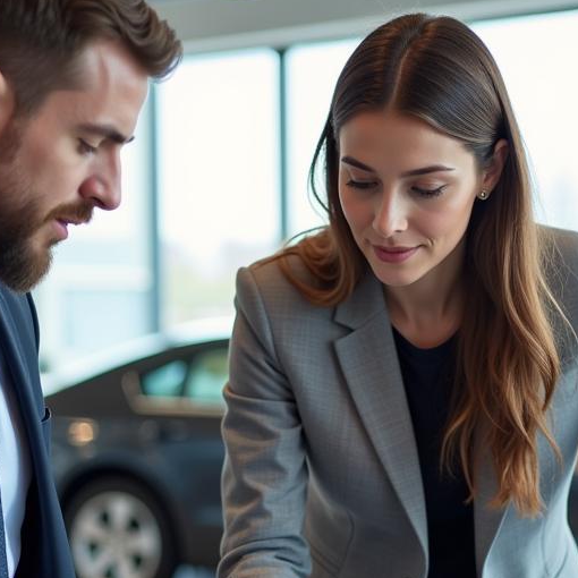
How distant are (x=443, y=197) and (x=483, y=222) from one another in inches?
7.7

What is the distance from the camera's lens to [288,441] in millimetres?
2324

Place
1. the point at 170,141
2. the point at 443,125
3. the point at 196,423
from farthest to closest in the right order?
the point at 170,141, the point at 196,423, the point at 443,125

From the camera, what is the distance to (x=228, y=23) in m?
11.6

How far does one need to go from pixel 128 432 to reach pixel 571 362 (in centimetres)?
493

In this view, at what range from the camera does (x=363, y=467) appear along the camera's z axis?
230cm

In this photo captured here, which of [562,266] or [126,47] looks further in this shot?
[562,266]

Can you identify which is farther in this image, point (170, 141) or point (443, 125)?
point (170, 141)

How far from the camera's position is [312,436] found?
2.33 metres

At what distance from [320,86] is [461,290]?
923 cm

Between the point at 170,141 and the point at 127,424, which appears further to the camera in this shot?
the point at 170,141

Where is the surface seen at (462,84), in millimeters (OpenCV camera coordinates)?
(233, -274, 2250)

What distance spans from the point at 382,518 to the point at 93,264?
10699mm

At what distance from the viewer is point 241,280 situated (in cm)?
240

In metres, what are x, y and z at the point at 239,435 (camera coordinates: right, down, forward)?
(-0.07, 0.21, 2.34)

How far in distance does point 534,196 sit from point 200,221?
9.98 meters

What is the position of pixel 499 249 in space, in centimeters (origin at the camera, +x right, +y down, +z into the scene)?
(30, -5, 235)

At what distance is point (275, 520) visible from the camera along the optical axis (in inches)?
88.8

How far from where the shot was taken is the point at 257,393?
235 centimetres

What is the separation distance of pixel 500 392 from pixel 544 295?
171 millimetres

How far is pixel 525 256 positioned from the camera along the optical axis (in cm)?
234

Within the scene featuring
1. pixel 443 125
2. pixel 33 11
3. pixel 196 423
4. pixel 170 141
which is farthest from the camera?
pixel 170 141

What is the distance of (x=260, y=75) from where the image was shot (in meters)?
11.9
